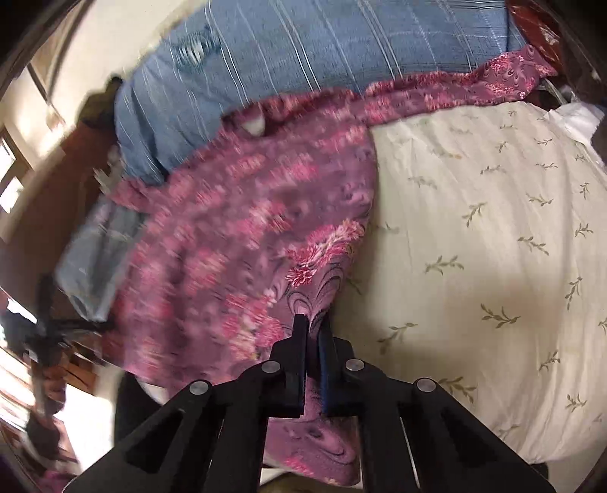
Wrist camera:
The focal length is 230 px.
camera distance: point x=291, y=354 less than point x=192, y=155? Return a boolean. True
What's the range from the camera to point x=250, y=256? Looks like 8.4 in.
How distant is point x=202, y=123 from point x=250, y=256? Roughly 17.6 in in a straight line.
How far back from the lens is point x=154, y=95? That's 16.4 in.
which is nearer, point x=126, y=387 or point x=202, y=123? Point x=126, y=387 sits closer.
